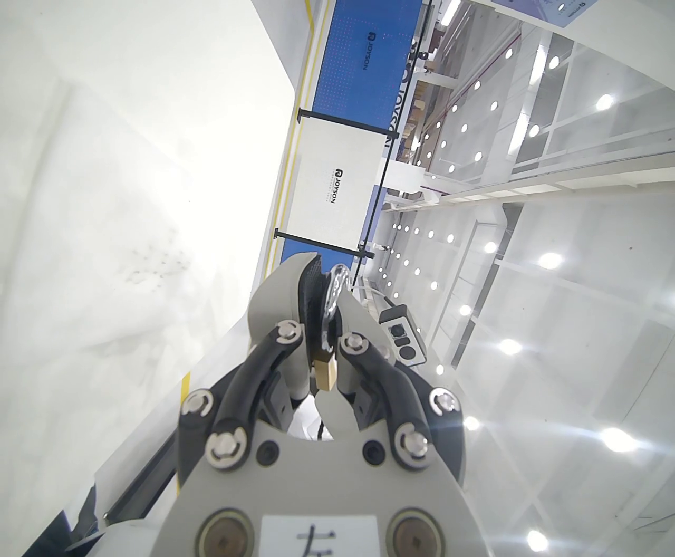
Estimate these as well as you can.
please estimate depth for point <520, 57> Approximately 5.91 m.
How far does point <596, 274> lie from the point of view of this shot? Approximately 4.31 m.
is point <369, 199> more distant from the lens than the white tabletop at <104, 210>
Write 1 for yes and 0 for no. 1
Give me the range from the camera to point <212, 309>. Approximately 0.49 m.
Does point <231, 85> lie farther from the camera than point <537, 109>? Write 1 for yes and 0 for no. 0
Tell me how far into the scene point <477, 477> sits, measured from the camera. Approximately 5.63 m.
dist point <369, 199> to point <231, 85>? Approximately 2.87 m.
